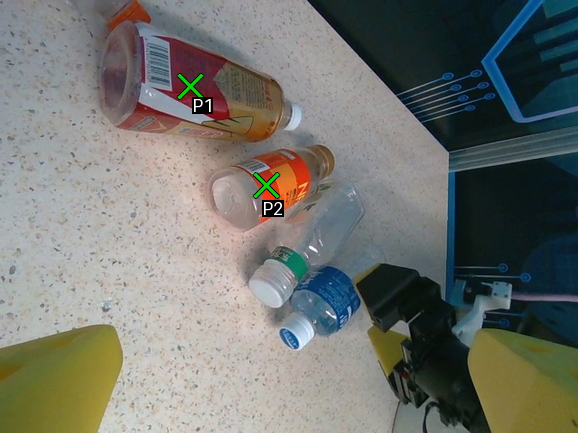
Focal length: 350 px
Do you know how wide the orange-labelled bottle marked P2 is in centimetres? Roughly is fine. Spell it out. five centimetres
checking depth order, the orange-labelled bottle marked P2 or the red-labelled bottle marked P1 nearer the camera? the red-labelled bottle
